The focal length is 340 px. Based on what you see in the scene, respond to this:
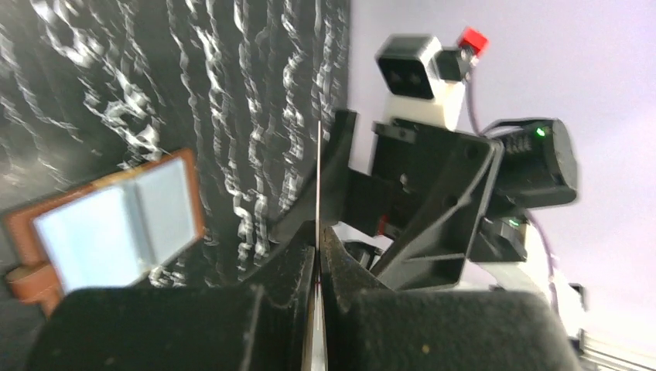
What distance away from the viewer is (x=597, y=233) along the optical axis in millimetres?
668

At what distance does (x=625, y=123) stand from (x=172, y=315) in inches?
30.78

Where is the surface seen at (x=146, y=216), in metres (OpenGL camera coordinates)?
(-0.159, -0.025, -0.301)

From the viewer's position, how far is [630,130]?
1.898 feet

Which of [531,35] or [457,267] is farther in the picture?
[531,35]

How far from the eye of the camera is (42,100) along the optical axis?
22.0cm

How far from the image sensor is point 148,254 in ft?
1.018

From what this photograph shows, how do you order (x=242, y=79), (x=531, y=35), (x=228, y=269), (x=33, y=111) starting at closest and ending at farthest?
1. (x=33, y=111)
2. (x=242, y=79)
3. (x=228, y=269)
4. (x=531, y=35)

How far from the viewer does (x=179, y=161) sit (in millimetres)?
325

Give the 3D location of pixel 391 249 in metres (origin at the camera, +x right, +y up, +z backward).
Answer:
(0.041, -0.036, -0.198)

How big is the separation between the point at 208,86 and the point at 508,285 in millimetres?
410

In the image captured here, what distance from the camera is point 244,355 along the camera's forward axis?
3.1 centimetres

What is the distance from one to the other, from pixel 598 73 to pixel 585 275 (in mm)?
423

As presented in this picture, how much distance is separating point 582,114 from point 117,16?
72.0cm

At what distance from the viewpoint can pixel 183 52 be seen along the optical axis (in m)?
0.314

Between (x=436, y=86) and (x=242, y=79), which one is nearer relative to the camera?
(x=436, y=86)

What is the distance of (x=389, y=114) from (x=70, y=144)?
0.242 metres

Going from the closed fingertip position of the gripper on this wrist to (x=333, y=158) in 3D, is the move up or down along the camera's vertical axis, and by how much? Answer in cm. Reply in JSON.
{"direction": "up", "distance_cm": 4.2}

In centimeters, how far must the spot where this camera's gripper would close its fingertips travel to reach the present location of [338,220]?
15.0

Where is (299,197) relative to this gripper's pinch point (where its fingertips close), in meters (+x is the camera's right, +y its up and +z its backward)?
(-0.015, 0.011, -0.110)

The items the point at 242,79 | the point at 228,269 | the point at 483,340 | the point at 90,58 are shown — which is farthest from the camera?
the point at 228,269

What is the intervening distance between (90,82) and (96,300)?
0.274 meters

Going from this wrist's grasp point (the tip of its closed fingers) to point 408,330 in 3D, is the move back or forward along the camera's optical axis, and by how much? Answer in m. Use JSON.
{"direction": "back", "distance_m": 0.118}

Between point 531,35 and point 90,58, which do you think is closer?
point 90,58

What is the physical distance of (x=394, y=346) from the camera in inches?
1.19

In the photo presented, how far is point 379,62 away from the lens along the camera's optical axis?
24.4cm

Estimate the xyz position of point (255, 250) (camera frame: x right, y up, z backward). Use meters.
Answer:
(-0.100, -0.093, -0.503)
